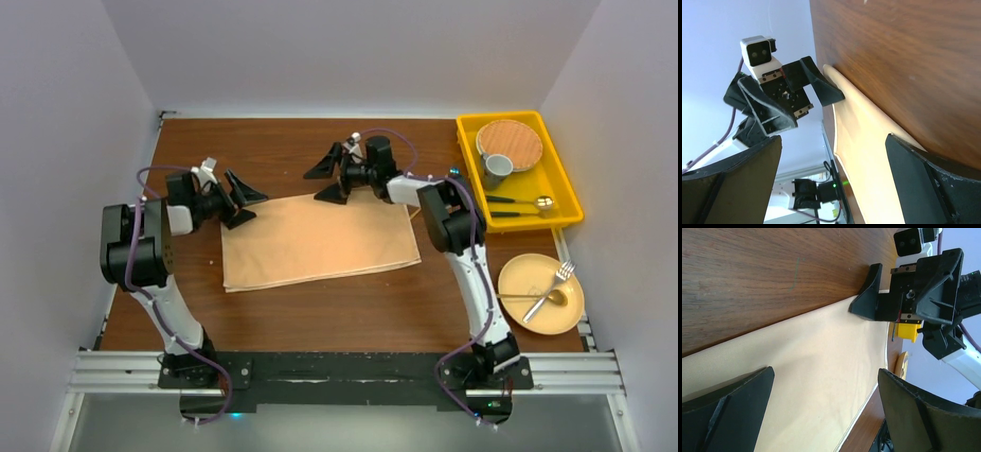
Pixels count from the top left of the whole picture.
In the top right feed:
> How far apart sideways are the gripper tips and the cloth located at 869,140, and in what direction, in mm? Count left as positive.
-41
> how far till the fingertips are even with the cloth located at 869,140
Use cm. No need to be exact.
3
